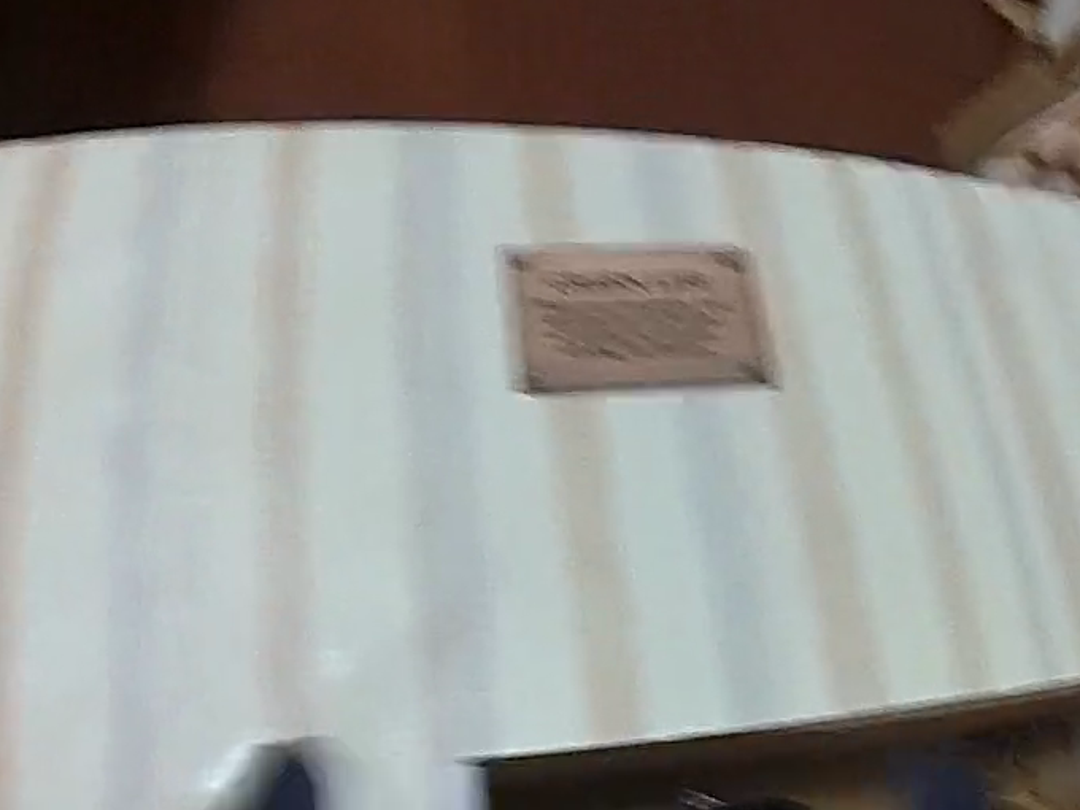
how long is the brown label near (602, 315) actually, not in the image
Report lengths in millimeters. Probably 73 millimetres.
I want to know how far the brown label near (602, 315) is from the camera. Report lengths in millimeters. It's roughly 279 millimetres from the lens.
